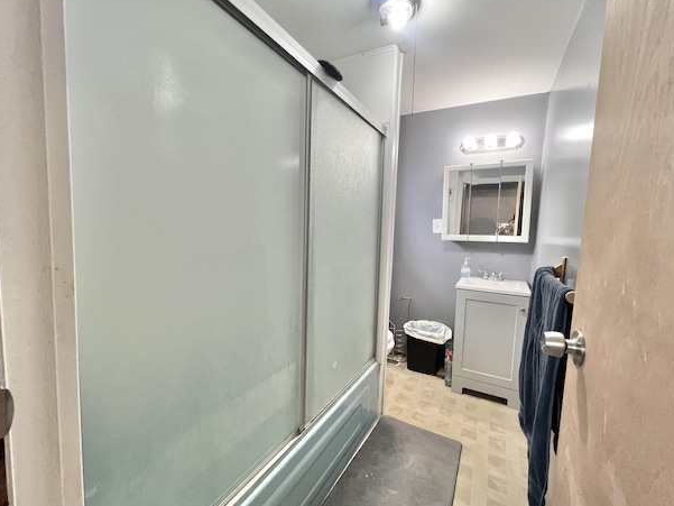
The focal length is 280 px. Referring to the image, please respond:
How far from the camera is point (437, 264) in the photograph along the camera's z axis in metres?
2.56

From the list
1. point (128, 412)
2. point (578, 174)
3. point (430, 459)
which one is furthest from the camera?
point (430, 459)

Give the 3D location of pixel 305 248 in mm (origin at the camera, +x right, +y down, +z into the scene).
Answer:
(-118, -17, 1095)

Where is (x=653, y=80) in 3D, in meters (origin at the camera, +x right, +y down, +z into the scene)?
(0.49, -0.27, 0.42)

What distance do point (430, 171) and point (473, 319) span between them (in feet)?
4.36

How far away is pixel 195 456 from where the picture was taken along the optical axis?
0.75 meters

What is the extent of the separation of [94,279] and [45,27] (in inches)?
16.0

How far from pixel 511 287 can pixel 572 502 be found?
165 centimetres

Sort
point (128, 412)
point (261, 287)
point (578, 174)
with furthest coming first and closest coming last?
1. point (578, 174)
2. point (261, 287)
3. point (128, 412)

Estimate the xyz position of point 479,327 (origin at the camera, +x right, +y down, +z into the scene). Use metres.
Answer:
(1.04, 0.54, 2.03)

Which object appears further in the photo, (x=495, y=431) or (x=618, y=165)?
(x=495, y=431)

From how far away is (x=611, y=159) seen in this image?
0.55 m

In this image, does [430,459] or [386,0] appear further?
[430,459]

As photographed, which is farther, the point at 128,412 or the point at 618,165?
the point at 128,412

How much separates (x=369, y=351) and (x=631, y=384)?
55.3 inches

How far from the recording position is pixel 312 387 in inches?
47.1

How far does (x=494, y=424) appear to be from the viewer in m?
1.78

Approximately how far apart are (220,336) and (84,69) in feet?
2.10

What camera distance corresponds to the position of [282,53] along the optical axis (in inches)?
35.8

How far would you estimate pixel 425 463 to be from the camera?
1.45 m

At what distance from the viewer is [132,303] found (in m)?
0.62

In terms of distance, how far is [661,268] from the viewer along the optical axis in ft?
1.21

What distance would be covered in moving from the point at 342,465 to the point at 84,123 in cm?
163
